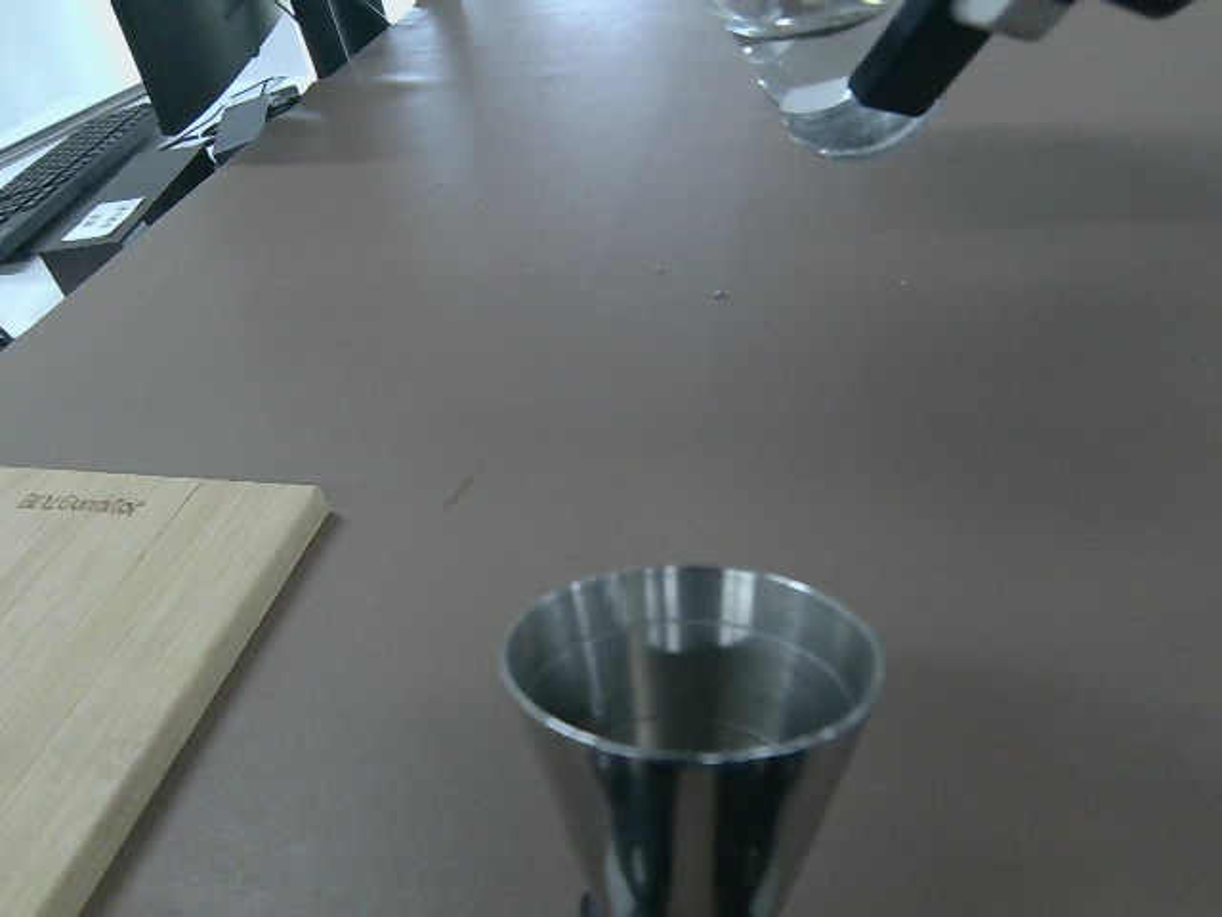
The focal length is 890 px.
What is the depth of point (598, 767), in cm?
10.0
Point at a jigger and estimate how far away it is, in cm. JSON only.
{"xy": [694, 698], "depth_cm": 13.8}
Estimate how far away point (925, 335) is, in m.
0.472
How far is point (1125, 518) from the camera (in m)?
0.359
